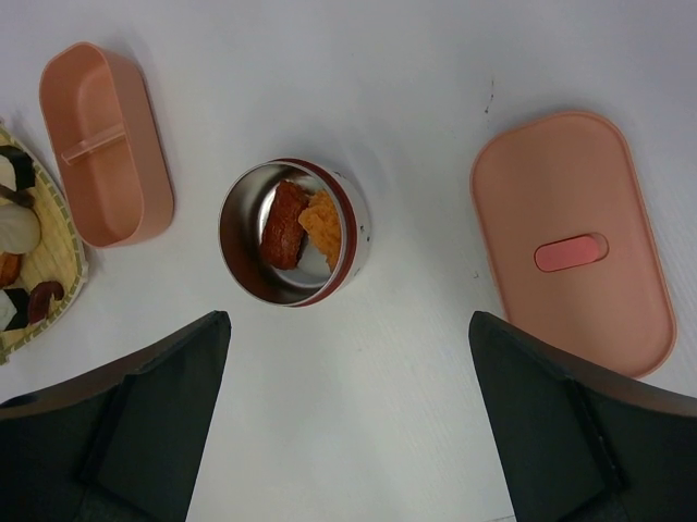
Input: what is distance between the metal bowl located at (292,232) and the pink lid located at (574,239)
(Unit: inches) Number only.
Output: 8.3
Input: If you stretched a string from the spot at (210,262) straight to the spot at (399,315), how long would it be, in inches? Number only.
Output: 7.6
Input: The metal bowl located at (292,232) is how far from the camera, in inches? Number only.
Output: 13.9
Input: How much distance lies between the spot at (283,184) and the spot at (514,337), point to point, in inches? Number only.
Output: 10.6
